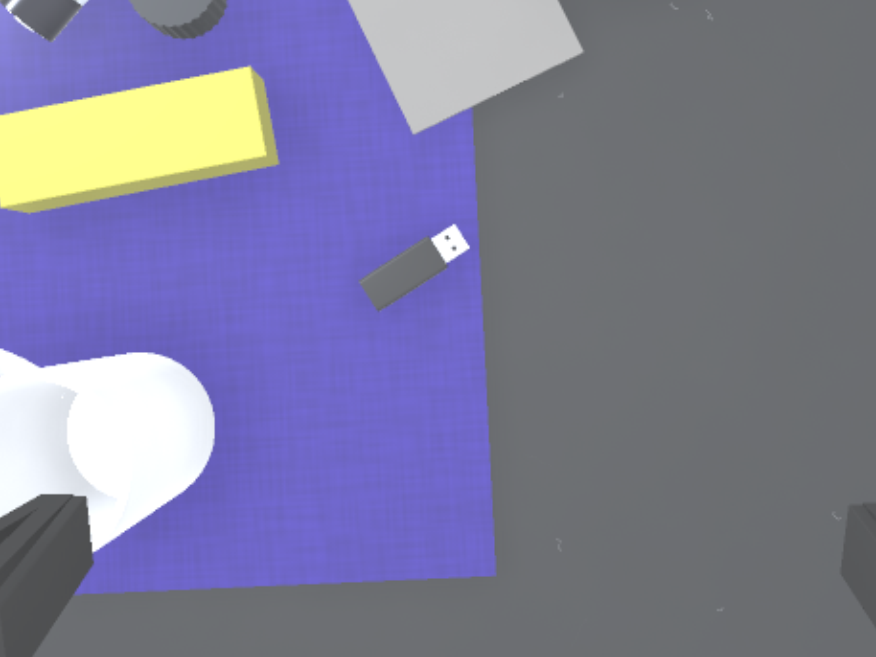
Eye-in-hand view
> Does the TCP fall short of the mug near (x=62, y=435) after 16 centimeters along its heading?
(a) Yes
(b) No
(a) Yes
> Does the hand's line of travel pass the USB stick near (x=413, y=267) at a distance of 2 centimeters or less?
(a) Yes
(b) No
(b) No
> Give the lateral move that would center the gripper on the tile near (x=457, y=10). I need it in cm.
left: 0.4 centimeters
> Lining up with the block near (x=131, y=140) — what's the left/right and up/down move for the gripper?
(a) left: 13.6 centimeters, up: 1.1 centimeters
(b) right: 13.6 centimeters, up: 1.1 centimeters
(a) left: 13.6 centimeters, up: 1.1 centimeters
